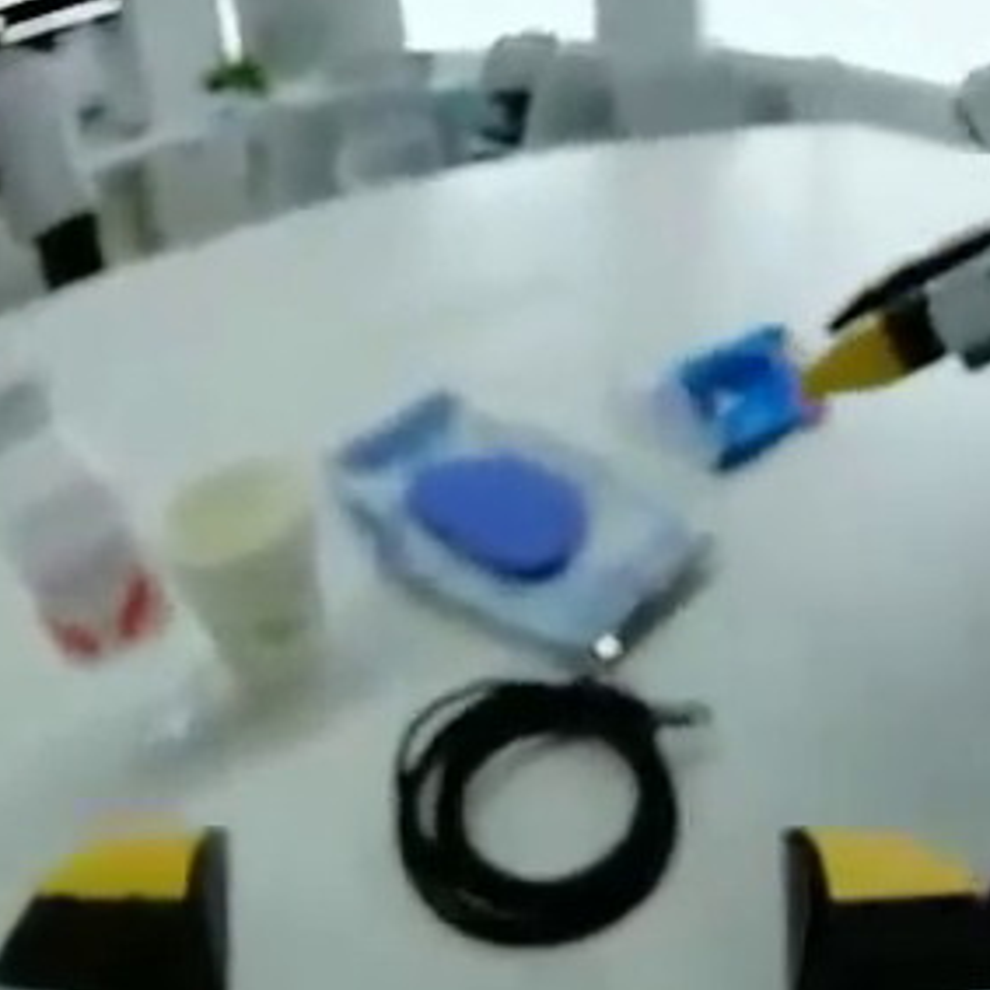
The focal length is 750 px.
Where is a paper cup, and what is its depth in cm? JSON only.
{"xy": [243, 526], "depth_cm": 28.9}
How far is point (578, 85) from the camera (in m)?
2.161
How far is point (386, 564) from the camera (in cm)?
38.0
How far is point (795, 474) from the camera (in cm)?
42.8
